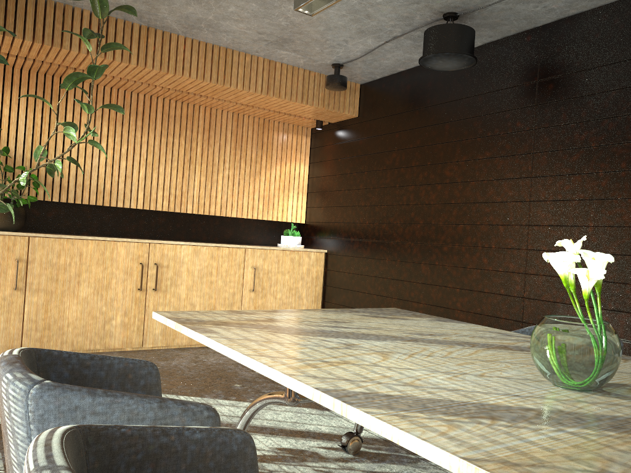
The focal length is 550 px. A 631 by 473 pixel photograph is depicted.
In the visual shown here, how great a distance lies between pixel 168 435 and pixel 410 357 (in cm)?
116

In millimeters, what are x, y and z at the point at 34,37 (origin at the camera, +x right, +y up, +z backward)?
(-2667, 1890, -5180)

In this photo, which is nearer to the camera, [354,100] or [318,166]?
[354,100]

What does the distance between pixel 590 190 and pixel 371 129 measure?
10.1 ft

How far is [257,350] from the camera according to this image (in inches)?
86.5

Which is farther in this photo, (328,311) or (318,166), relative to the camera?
(318,166)

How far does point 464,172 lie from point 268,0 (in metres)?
2.55

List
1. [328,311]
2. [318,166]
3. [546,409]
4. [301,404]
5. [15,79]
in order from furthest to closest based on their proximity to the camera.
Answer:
1. [318,166]
2. [15,79]
3. [301,404]
4. [328,311]
5. [546,409]

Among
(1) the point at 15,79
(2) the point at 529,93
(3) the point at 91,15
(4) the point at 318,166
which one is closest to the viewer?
(2) the point at 529,93

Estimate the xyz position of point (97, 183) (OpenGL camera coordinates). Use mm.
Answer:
(-2618, 633, -6567)

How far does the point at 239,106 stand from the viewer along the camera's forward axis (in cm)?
713

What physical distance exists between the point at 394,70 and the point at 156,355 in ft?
14.1

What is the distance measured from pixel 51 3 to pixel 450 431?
17.9 feet

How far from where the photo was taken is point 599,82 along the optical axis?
4.49 meters

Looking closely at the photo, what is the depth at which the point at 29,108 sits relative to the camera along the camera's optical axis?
6.10 m

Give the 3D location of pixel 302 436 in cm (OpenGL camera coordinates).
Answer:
(-9, -141, -385)

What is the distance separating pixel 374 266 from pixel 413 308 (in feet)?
2.70

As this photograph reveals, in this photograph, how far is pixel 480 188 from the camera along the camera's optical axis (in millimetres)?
5450

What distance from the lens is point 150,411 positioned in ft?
5.50

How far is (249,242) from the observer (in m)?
7.87

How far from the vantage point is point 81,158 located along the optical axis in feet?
21.1

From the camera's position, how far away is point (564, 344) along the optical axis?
1827 millimetres

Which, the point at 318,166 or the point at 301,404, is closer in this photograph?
the point at 301,404
